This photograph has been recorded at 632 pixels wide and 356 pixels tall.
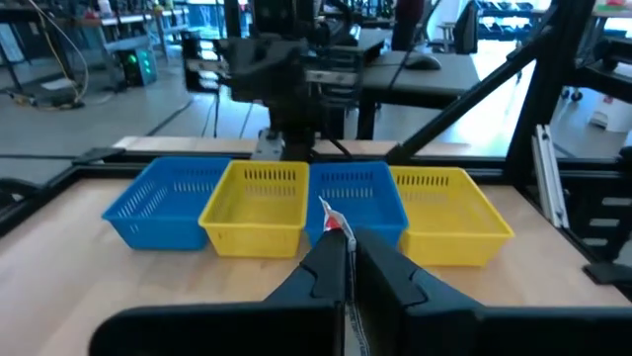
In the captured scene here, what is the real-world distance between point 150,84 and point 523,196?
5.04 m

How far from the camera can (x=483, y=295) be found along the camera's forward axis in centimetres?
32.7

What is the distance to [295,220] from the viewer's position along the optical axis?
16.96 inches

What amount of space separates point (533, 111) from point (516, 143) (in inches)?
2.13

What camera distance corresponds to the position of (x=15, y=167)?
2434 millimetres

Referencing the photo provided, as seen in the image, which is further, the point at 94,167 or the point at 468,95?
the point at 94,167

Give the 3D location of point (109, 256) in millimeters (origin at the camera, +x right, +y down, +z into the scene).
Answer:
(-246, 88, 371)

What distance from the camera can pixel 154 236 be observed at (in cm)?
36.5

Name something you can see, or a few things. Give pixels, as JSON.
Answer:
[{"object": "small white tube", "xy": [335, 222]}]

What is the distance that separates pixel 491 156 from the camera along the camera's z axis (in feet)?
1.82

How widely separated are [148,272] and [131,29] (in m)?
5.55

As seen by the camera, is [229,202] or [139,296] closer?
[139,296]

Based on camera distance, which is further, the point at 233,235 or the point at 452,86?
the point at 452,86

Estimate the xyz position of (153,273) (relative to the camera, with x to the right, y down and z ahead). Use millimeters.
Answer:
(-182, 101, 350)

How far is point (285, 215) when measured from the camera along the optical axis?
17.37 inches

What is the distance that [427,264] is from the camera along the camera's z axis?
356 mm

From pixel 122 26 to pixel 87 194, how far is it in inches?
205.91

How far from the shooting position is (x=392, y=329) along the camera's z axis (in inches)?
2.57
